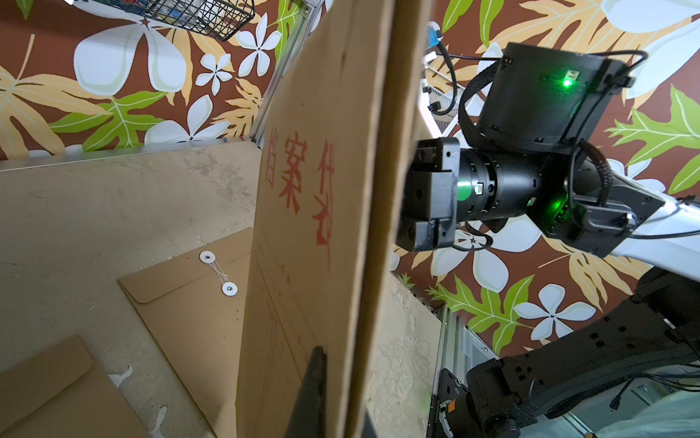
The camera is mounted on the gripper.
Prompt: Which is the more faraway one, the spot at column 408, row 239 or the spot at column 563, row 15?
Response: The spot at column 563, row 15 is the farther one.

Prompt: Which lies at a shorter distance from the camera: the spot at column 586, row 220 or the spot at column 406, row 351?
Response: Should be the spot at column 586, row 220.

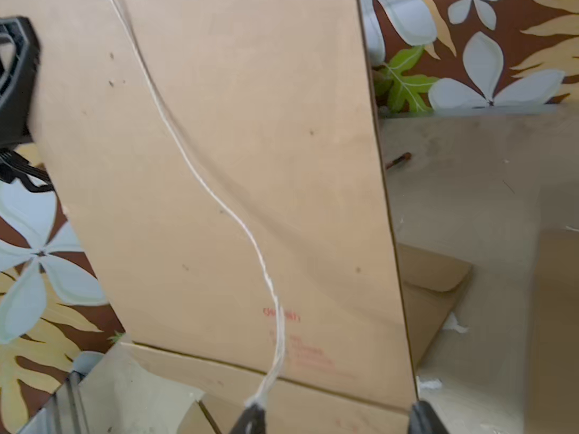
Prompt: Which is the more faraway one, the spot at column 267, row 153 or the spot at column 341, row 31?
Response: The spot at column 267, row 153 is the farther one.

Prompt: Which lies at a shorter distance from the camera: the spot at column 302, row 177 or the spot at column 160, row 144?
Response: Should be the spot at column 302, row 177.

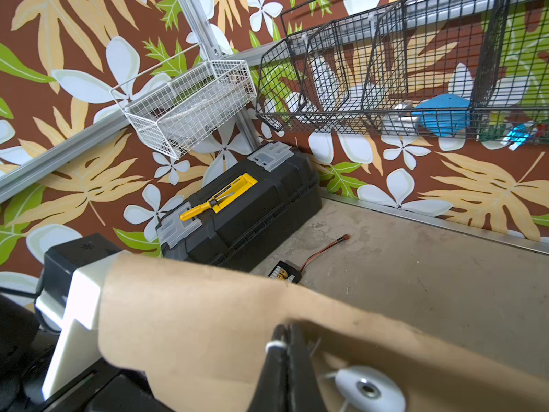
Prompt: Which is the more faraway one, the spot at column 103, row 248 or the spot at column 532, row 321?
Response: The spot at column 532, row 321 is the farther one.

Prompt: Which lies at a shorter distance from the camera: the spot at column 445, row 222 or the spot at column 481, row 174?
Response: Should be the spot at column 481, row 174.

